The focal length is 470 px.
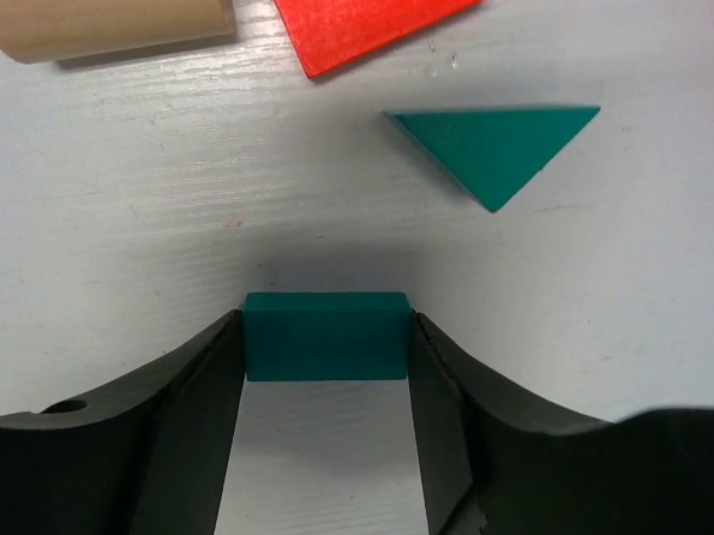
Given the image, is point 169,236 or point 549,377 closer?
point 169,236

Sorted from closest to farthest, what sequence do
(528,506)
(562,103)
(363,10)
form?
1. (528,506)
2. (363,10)
3. (562,103)

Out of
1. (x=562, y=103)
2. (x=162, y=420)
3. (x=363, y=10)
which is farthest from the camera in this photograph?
(x=562, y=103)

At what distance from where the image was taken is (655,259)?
0.500 ft

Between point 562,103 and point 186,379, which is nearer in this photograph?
point 186,379

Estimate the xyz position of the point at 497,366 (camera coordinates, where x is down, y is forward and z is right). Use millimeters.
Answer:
(34, 162, 48)

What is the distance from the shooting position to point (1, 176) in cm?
12.8

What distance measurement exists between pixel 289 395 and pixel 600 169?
0.399ft

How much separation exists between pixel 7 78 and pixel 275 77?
6.9 centimetres

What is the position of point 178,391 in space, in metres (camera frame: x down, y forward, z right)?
(0.023, 0.087, -0.034)

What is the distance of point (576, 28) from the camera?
0.13 metres

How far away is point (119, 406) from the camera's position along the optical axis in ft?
0.25

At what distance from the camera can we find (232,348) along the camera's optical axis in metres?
0.13

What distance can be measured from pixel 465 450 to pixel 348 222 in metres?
0.08

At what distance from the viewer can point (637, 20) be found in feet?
0.42

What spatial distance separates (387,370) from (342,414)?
0.03 meters

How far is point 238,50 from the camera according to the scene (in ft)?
0.40

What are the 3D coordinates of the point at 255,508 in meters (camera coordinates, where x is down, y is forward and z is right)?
(0.092, 0.176, -0.039)

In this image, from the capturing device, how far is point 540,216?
0.473ft

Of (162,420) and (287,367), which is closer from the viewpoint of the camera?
(162,420)

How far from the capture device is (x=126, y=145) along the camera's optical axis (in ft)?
0.42

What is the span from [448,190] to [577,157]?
0.04 metres

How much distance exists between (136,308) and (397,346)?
8.2cm
